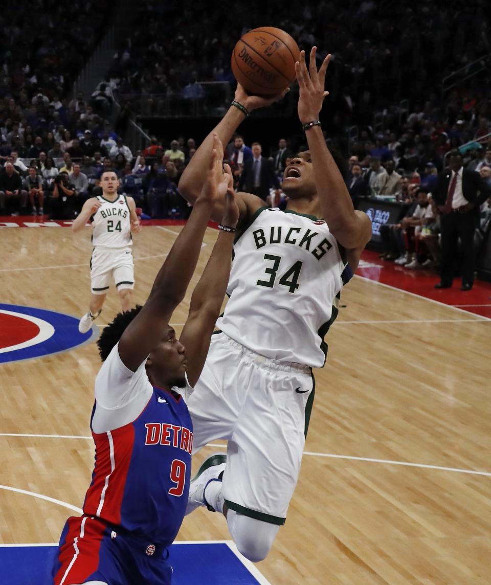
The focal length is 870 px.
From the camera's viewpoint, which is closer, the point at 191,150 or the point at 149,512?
the point at 149,512

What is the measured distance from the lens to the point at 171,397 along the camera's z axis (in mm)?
3389

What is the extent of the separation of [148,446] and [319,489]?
290 centimetres

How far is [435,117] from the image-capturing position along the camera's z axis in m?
23.3

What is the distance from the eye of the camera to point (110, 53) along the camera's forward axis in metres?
29.1

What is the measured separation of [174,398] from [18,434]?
12.1 feet

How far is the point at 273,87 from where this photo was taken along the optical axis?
4.38 m

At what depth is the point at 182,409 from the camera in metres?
3.42

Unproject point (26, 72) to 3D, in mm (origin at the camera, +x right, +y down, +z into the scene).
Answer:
(-6575, -6606, 26109)

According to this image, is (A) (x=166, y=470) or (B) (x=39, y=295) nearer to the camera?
(A) (x=166, y=470)

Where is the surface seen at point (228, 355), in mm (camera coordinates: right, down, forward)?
(-86, 316, 4383)

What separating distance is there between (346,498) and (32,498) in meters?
2.02

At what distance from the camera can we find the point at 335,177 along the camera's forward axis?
4094 mm

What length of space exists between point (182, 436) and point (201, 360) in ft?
1.77

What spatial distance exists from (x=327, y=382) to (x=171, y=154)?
1476 cm

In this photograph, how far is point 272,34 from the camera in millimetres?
4605

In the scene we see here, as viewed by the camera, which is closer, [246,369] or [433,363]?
[246,369]

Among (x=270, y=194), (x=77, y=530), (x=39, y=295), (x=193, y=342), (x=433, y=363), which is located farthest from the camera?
(x=270, y=194)

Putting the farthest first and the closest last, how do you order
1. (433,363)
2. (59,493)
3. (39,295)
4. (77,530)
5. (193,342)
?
(39,295) > (433,363) > (59,493) > (193,342) > (77,530)

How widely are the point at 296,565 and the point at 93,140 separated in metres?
19.7

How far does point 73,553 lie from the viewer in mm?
3029

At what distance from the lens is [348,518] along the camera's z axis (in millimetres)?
5414

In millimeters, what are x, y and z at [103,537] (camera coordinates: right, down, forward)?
(-505, 871, 3098)
